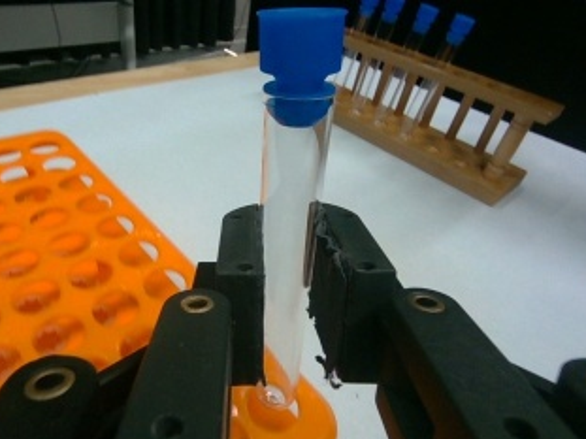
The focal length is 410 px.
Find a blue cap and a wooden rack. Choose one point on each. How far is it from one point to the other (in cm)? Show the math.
Blue cap: pixel (464, 23), depth ≈ 33.4 cm
Wooden rack: pixel (477, 170), depth ≈ 36.9 cm
Offset across the image ≈ 12.0 cm
Depth offset = 36.9 - 33.4 = 3.5 cm
Total distance = √(offset across the image² + depth offset²) = √(12.0² + 3.5²) = 12.5 cm
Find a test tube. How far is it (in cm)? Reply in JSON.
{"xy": [300, 31], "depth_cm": 6.7}
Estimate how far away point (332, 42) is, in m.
0.07
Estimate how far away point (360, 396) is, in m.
0.20
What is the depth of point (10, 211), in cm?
19.8
